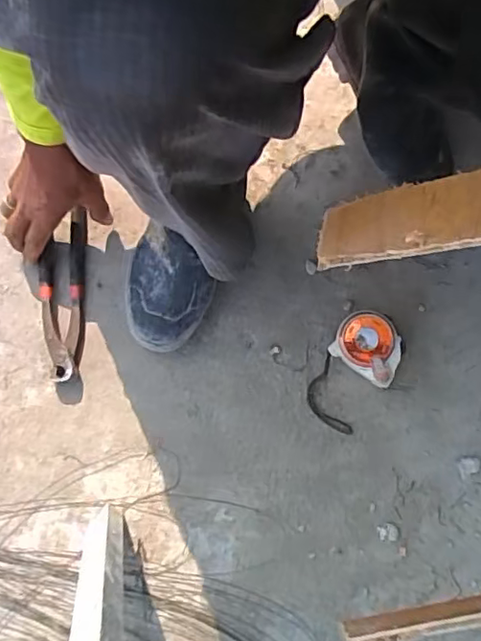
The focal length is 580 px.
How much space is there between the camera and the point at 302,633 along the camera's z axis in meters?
0.577

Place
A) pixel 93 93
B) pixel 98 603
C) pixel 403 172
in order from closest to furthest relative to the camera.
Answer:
pixel 93 93 < pixel 98 603 < pixel 403 172

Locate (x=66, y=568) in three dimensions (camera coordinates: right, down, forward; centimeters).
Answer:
(-17.2, 24.6, 60.2)

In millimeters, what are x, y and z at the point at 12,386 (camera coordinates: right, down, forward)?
(-247, 71, 653)

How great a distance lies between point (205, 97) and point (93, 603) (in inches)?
14.30

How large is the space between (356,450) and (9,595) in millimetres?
376

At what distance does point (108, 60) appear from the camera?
0.706 feet

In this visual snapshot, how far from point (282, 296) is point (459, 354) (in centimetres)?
20.9

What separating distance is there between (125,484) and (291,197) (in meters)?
0.367

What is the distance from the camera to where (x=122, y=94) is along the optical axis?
22.5 centimetres

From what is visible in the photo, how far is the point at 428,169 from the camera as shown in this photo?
0.649m

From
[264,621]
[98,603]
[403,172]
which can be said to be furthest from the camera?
[403,172]

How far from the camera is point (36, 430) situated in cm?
63.8

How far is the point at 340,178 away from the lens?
692 millimetres

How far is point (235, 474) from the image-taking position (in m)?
0.623

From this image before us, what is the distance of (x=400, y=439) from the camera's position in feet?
2.006

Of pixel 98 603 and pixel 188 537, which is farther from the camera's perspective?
pixel 188 537

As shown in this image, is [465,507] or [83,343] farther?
[83,343]

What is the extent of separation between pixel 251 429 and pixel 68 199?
1.004 feet

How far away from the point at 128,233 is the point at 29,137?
0.564ft

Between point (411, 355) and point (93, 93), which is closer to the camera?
point (93, 93)

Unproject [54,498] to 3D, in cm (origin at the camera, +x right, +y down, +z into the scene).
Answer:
(-19.2, 18.3, 62.4)

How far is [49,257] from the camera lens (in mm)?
669
